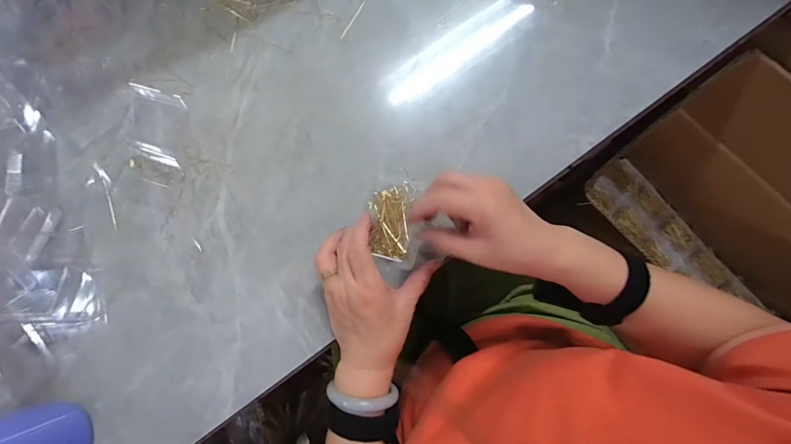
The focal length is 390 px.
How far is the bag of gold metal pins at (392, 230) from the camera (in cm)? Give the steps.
Edges: (403, 181), (402, 268)
Actual size ≈ 8.9 cm
Size in the image = √((403 − 402)² + (268 − 181)²) = 87 px
Depth = focal length × actual size ÷ size in the image = 390 × 8.9 ÷ 87 = 39.9 cm
